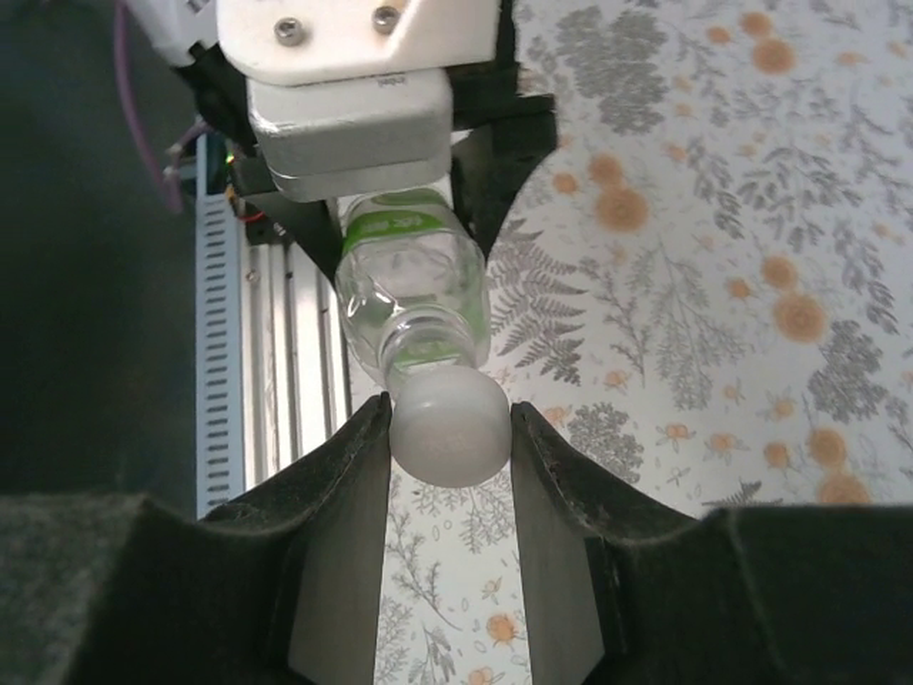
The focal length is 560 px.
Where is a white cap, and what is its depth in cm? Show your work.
Position in the image: (450, 430)
Edges: (450, 366), (450, 487)
Apparent size = 487 - 366 = 121 px
Physical size ≈ 3.2 cm
Distance = focal length × physical size / apparent size = 560 × 3.2 / 121 = 14.8 cm
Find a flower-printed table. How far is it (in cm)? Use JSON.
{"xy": [742, 284], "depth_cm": 47.4}
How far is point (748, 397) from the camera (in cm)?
44.9
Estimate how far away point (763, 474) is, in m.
0.433
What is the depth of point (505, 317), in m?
0.481
